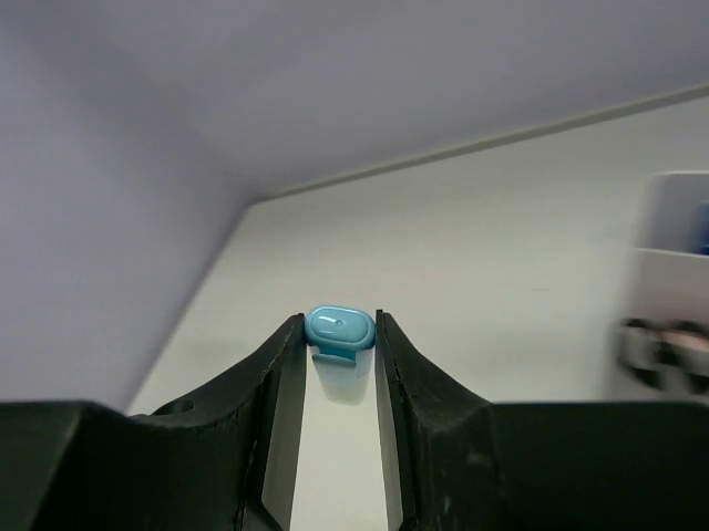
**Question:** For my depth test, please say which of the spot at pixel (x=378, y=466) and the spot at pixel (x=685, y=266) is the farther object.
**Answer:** the spot at pixel (x=378, y=466)

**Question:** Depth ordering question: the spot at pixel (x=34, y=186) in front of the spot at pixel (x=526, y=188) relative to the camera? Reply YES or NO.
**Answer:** NO

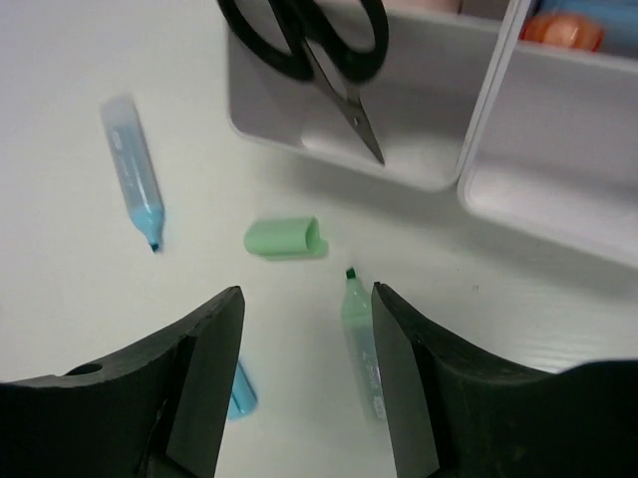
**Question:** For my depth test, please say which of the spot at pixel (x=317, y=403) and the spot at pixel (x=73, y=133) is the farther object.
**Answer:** the spot at pixel (x=73, y=133)

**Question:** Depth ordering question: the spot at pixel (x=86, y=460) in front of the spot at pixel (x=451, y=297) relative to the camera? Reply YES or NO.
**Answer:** YES

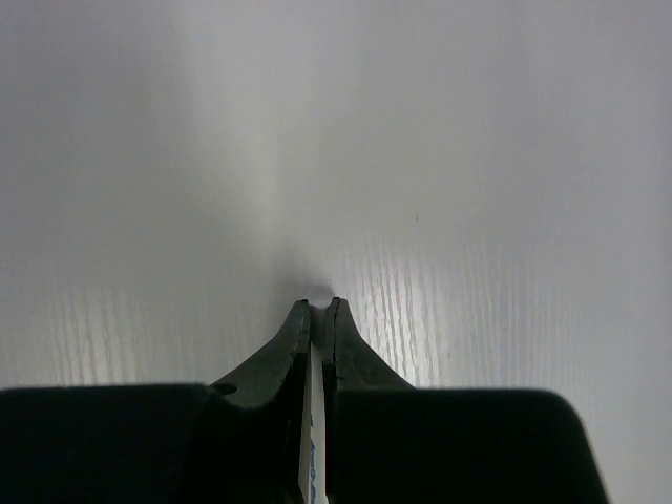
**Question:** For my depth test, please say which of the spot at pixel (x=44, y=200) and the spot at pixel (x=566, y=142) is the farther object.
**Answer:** the spot at pixel (x=566, y=142)

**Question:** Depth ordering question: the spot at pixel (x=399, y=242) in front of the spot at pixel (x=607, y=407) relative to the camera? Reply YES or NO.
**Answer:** YES

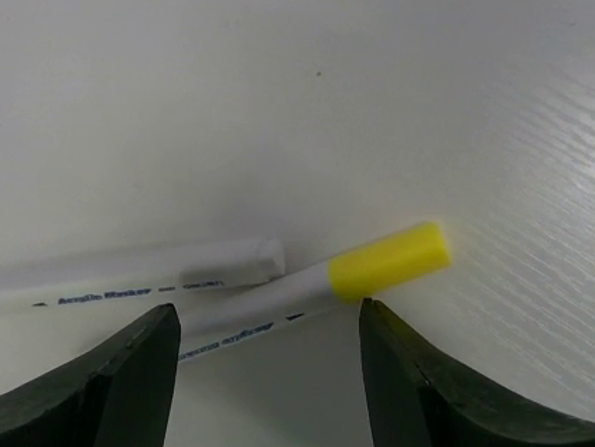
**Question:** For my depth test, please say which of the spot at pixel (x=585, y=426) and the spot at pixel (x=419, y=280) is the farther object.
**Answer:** the spot at pixel (x=419, y=280)

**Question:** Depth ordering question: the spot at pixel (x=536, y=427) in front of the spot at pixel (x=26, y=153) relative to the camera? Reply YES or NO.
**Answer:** YES

